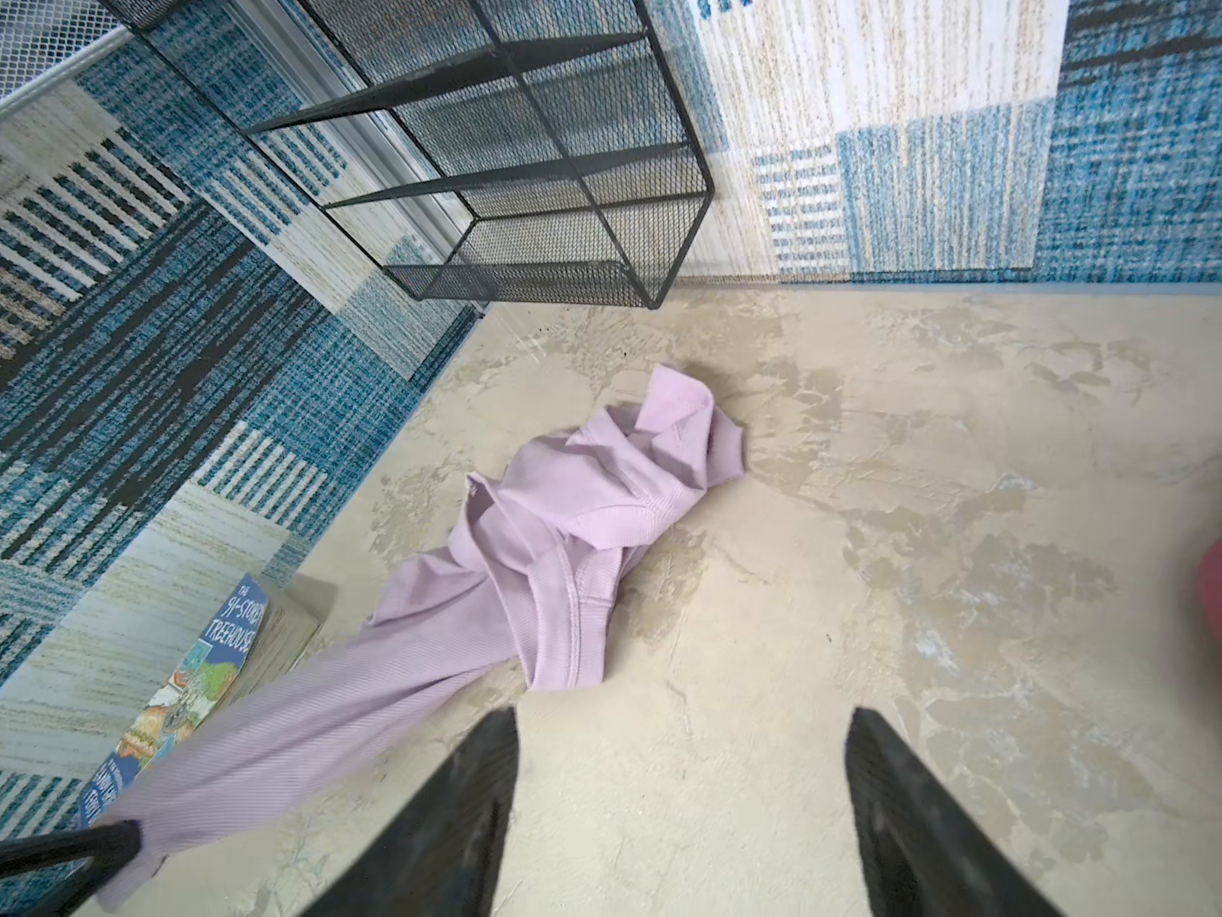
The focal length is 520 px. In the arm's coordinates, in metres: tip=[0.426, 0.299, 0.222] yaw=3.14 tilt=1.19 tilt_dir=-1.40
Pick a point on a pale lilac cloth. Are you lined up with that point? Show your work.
Pale lilac cloth: at (513, 590)
Going straight down, the gripper lands at: (846, 839)
Error right in the picture ≈ -0.176 m
Error up in the picture ≈ 0.126 m
Picture right, in the arm's axes = (cos(yaw), sin(yaw)) = (cos(3.14), sin(3.14)) = (-1.000, 0.002)
Picture up, in the arm's axes = (-sin(yaw), cos(yaw)) = (-0.002, -1.000)
Move = error right × picture right + error up × picture up = -0.176 × (-1.000, 0.002) + 0.126 × (-0.002, -1.000) = (0.176, -0.126) m
New position = tip + move = (0.426, 0.299) + (0.176, -0.126) = (0.602, 0.173) m
Length of the move = √(0.176² + (-0.126)²) = 0.216 m
Lined up (within 0.02 m)? 0.216 ≥ 0.02, so no
